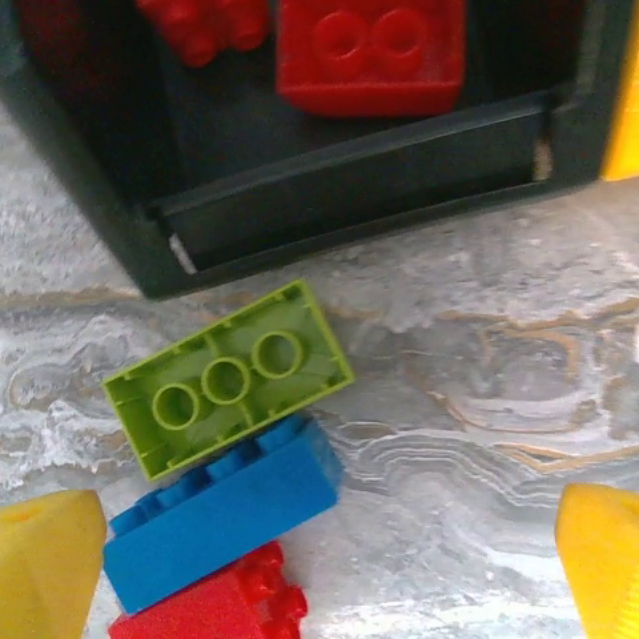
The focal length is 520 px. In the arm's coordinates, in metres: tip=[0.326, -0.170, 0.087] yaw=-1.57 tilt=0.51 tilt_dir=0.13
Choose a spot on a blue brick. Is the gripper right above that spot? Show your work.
Blue brick: at (220, 513)
Going straight down, the gripper lands at: (340, 459)
Offset right in the picture ≈ -0.030 m
Offset up in the picture ≈ -0.012 m
Picture right, in the arm's axes = (cos(yaw), sin(yaw)) = (cos(-1.57), sin(-1.57)) = (0.001, -1.000)
Picture up, in the arm's axes = (-sin(yaw), cos(yaw)) = (1.000, 0.001)
Move = offset right × picture right + offset up × picture up = -0.030 × (0.001, -1.000) + (-0.012) × (1.000, 0.001) = (-0.012, 0.030) m
Goal = tip + move = (0.326, -0.170) + (-0.012, 0.030) = (0.314, -0.140) m
Distance to move = √((-0.012)² + 0.030²) = 0.032 m
Lined up (within 0.02 m)? 0.032 ≥ 0.02, so no
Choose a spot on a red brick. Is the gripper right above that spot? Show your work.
Red brick: at (213, 610)
Going straight down, the gripper lands at: (340, 459)
Offset right in the picture ≈ -0.032 m
Offset up in the picture ≈ -0.037 m
Picture right, in the arm's axes = (cos(yaw), sin(yaw)) = (cos(-1.57), sin(-1.57)) = (0.001, -1.000)
Picture up, in the arm's axes = (-sin(yaw), cos(yaw)) = (1.000, 0.001)
Move = offset right × picture right + offset up × picture up = -0.032 × (0.001, -1.000) + (-0.037) × (1.000, 0.001) = (-0.037, 0.032) m
Goal = tip + move = (0.326, -0.170) + (-0.037, 0.032) = (0.289, -0.138) m
Distance to move = √((-0.037)² + 0.032²) = 0.049 m
Lined up (within 0.02 m)? 0.049 ≥ 0.02, so no
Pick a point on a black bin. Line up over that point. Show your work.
Black bin: at (340, 180)
Going straight down, the gripper lands at: (340, 459)
Offset right in the picture ≈ 0.002 m
Offset up in the picture ≈ 0.070 m
Picture right, in the arm's axes = (cos(yaw), sin(yaw)) = (cos(-1.57), sin(-1.57)) = (0.001, -1.000)
Picture up, in the arm's axes = (-sin(yaw), cos(yaw)) = (1.000, 0.001)
Move = offset right × picture right + offset up × picture up = 0.002 × (0.001, -1.000) + 0.070 × (1.000, 0.001) = (0.070, -0.002) m
Goal = tip + move = (0.326, -0.170) + (0.070, -0.002) = (0.396, -0.172) m
Distance to move = √(0.070² + (-0.002)²) = 0.070 m
Already lined up (within 0.02 m)? 0.070 ≥ 0.02, so no
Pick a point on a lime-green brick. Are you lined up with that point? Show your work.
Lime-green brick: at (226, 380)
Going straight down, the gripper lands at: (340, 459)
Offset right in the picture ≈ -0.032 m
Offset up in the picture ≈ 0.022 m
Picture right, in the arm's axes = (cos(yaw), sin(yaw)) = (cos(-1.57), sin(-1.57)) = (0.001, -1.000)
Picture up, in the arm's axes = (-sin(yaw), cos(yaw)) = (1.000, 0.001)
Move = offset right × picture right + offset up × picture up = -0.032 × (0.001, -1.000) + 0.022 × (1.000, 0.001) = (0.022, 0.032) m
Goal = tip + move = (0.326, -0.170) + (0.022, 0.032) = (0.348, -0.138) m
Distance to move = √(0.022² + 0.032²) = 0.039 m
Lined up (within 0.02 m)? 0.039 ≥ 0.02, so no
